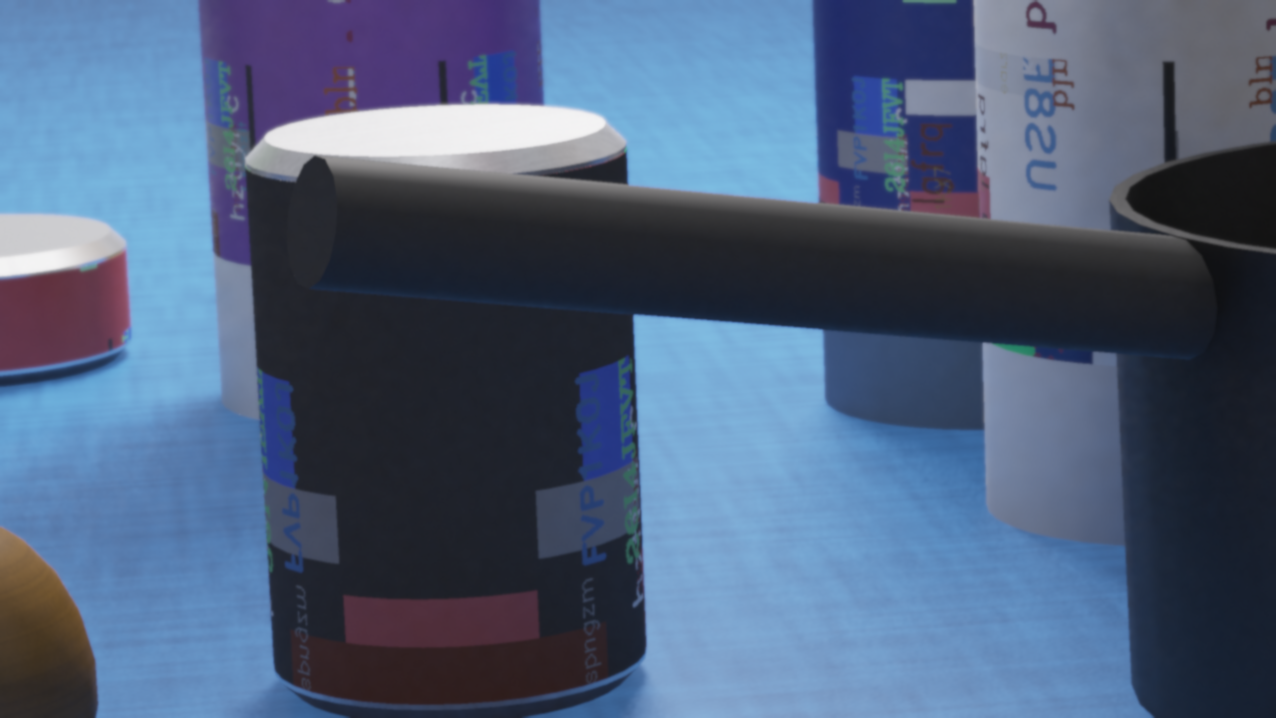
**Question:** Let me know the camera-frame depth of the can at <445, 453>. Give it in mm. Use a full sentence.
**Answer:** In camera coordinates, the can at <445, 453> has a depth of 828 millimeters.

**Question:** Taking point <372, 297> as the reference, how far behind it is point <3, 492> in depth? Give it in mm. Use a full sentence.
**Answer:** The extra depth of point <3, 492> over point <372, 297> is 233 millimeters.

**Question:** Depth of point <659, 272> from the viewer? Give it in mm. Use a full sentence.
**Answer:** The camera sees point <659, 272> at a depth of 737 millimeters.

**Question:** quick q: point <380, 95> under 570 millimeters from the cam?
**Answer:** no

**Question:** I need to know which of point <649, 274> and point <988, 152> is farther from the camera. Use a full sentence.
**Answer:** Of point <649, 274> and point <988, 152>, the one farther from the camera is point <988, 152>.

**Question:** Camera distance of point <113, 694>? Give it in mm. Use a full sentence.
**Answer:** From the lens, point <113, 694> is about 874 millimeters away.

